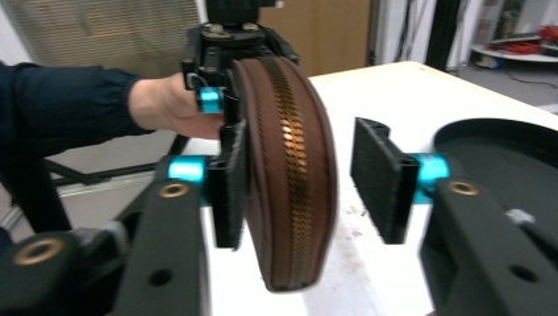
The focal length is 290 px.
### Can you tell me which is farther away, the spot at x=404, y=161 or the spot at x=94, y=198?
the spot at x=94, y=198

### Which lies at the greater depth: the spot at x=333, y=191 or the spot at x=195, y=87?
the spot at x=195, y=87

### How far is the spot at x=75, y=165 to the spot at x=195, y=87?
~1850mm

### How far are the spot at x=521, y=38 and the spot at x=395, y=190 from each other?
~3121mm

### What's the depth of the spot at x=521, y=38 in this frame?
~2316mm

### Is the spot at x=75, y=165 more than 4000mm from where the picture was taken? Yes or no?
no

